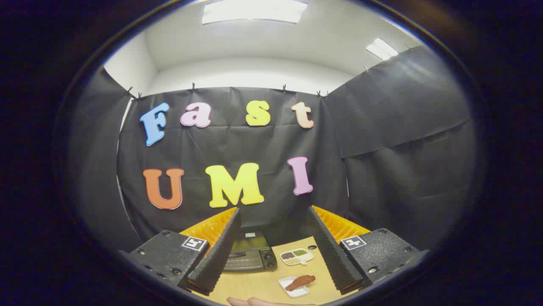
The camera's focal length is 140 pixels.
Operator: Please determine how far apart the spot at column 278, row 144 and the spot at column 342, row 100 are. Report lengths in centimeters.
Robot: 80.5 cm.
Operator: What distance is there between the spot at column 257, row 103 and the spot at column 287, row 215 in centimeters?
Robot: 99.4 cm.
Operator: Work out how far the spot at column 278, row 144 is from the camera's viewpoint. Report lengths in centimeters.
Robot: 98.4 cm.
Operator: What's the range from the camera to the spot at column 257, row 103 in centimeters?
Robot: 103.1 cm.
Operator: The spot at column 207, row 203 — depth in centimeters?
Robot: 71.3 cm.
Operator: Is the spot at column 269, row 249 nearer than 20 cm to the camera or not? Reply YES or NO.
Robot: NO.
